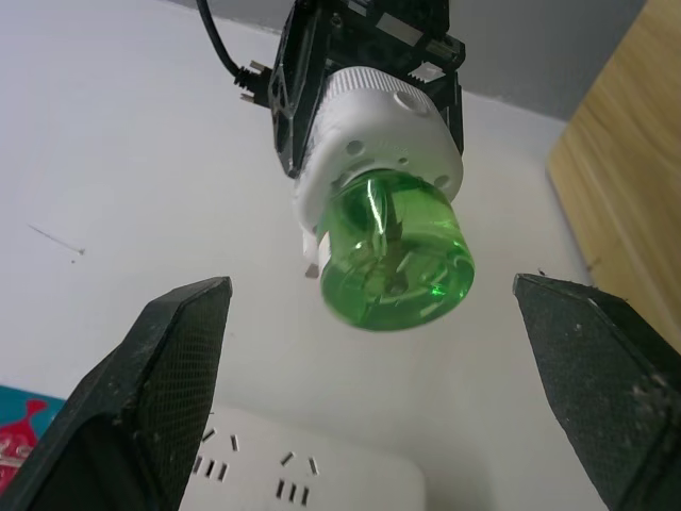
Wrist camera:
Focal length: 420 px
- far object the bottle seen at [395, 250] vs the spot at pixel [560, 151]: The spot at pixel [560, 151].
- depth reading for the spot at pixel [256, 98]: 0.23 metres.
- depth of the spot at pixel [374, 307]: 0.14 metres.
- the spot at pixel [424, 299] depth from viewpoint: 0.14 metres.
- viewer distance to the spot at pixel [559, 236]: 0.47 metres.
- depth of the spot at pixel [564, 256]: 0.44 metres.
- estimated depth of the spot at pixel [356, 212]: 0.13 metres.
